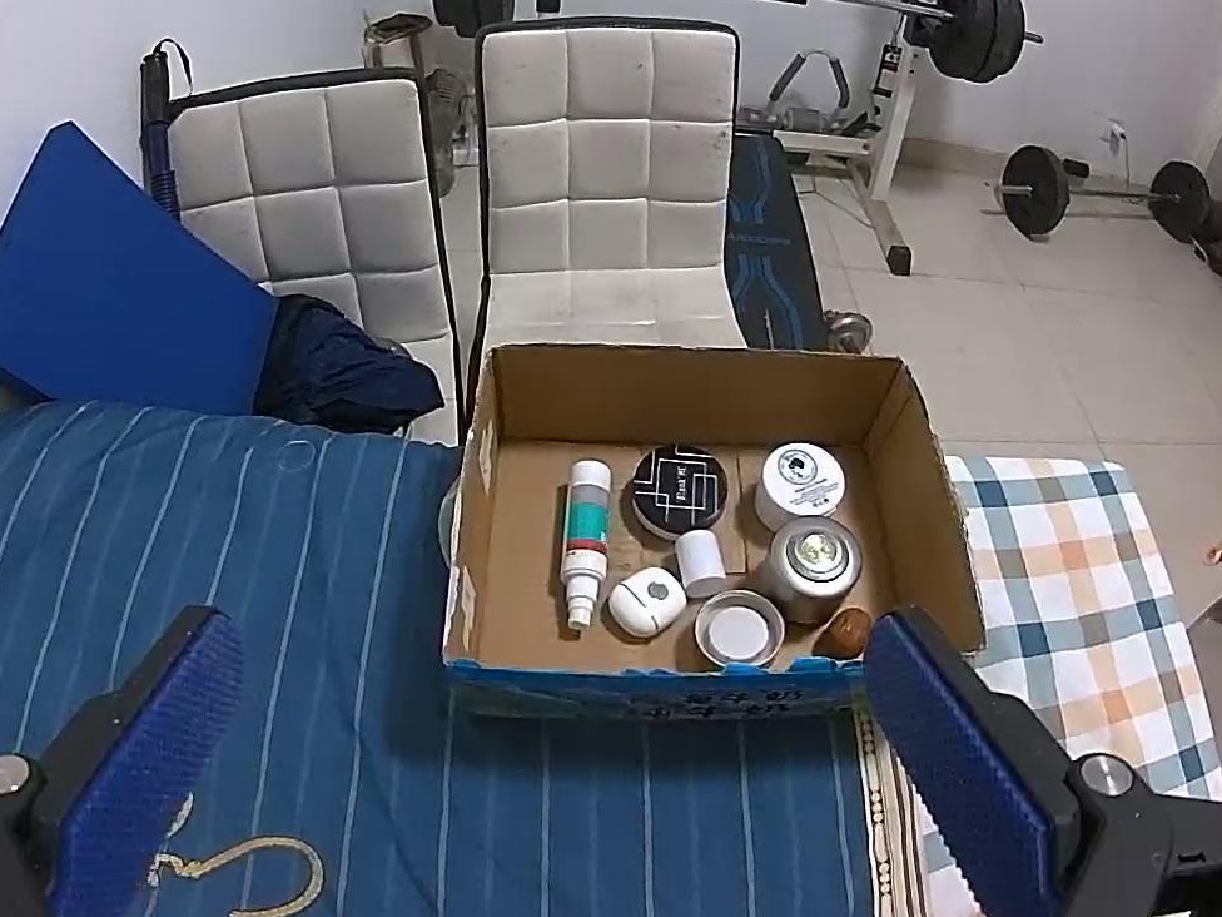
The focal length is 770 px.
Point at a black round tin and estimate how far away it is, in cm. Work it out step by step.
Position in the image: (680, 490)
Opposite edges: (631, 503), (726, 477)
Apparent span = √((726 - 631)² + (503 - 477)²) = 98 px
True span ≈ 7.9 cm
Distance = focal length × true span / apparent span = 770 × 7.9 / 98 = 62.1 cm
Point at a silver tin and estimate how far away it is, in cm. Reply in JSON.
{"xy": [815, 568], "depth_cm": 50.7}
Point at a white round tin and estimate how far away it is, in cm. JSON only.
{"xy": [799, 484], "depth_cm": 57.0}
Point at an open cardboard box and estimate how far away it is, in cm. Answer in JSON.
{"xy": [922, 452], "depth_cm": 53.1}
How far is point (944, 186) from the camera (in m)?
2.273
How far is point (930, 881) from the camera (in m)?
0.397
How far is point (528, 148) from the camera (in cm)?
114.1
